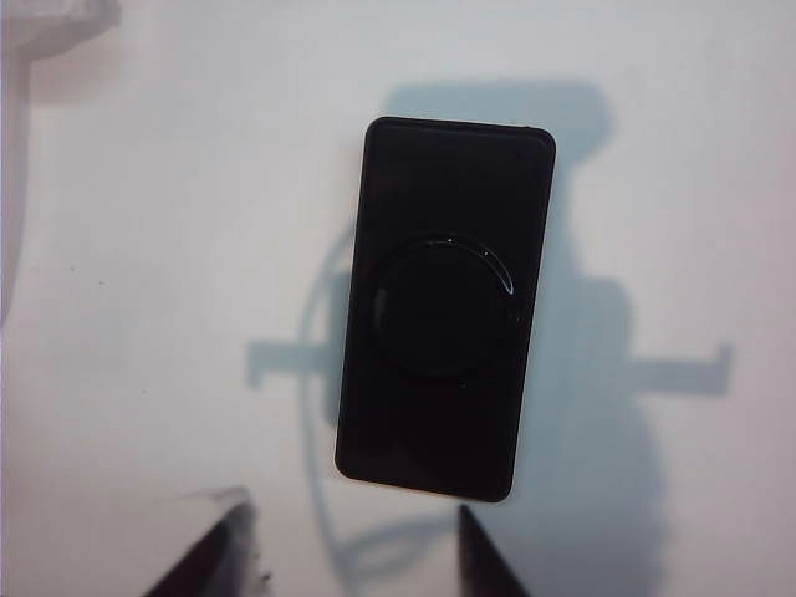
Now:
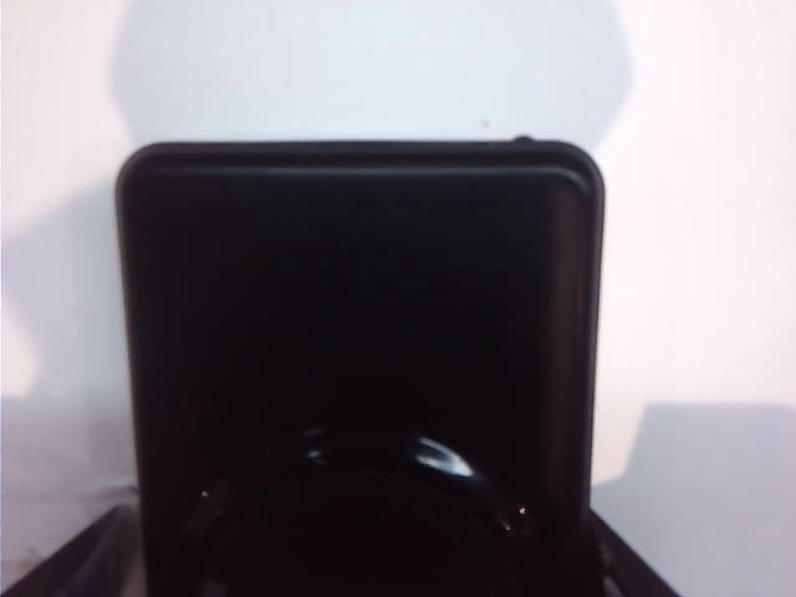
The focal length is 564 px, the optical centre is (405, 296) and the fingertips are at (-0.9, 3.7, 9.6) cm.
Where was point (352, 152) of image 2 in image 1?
[456, 123]
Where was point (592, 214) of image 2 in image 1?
[549, 156]
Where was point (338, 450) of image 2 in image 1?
[438, 239]
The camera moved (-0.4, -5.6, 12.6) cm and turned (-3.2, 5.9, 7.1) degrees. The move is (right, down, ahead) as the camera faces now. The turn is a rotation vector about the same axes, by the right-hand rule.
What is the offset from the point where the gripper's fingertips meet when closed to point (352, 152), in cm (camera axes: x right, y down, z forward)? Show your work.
In image 1: (456, 123)
Lens distortion: small
Corrected for the turn = (456, 123) rotated by (3.2, -5.9, -7.1) degrees = (374, 87)
Shift in y = 87 - 152 = -65 px
Pixels from centre = 87 - 296 = -209 px
Depth = (focal length * move down - pixels from centre * move ahead) / shift = (564 * (-5.6) - (-209) * 12.6) / (-65) = (-3158.4 - (-2633.4)) / (-65) = -525 / (-65) = 8.1 cm
Right of the camera = (x - centre x) * depth / focal length = (352 - 405) * 8.1 / 564 = -0.8 cm
Down from the camera = (y - centre y) * depth / focal length = (152 - 296) * 8.1 / 564 = -2.1 cm
Offset = (right, down, depth) - fingertips = (-0.8, -2.1, 8.1) - (-0.9, 3.7, 9.6) = (0.1, -5.8, -1.5) cm
Between the fingers? no
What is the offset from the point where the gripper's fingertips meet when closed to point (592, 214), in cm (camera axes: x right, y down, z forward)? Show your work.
In image 1: (549, 156)
Lens distortion: small
Corrected for the turn = (549, 156) rotated by (3.2, -5.9, -7.1) degrees = (470, 112)
Shift in x = 470 - 592 = -122 px
Pixels from centre = 470 - 405 = 65 px
Depth = (focal length * move right - pixels from centre * move ahead) / shift = (564 * (-0.4) - 65 * 12.6) / (-122) = (-225.6 - 819) / (-122) = -1044.6 / (-122) = 8.6 cm
Right of the camera = (x - centre x) * depth / focal length = (592 - 405) * 8.6 / 564 = 2.9 cm
Down from the camera = (y - centre y) * depth / focal length = (214 - 296) * 8.6 / 564 = -1.3 cm
Offset = (right, down, depth) - fingertips = (2.9, -1.3, 8.6) - (-0.9, 3.7, 9.6) = (3.8, -5.0, -1.0) cm
Between the fingers? no
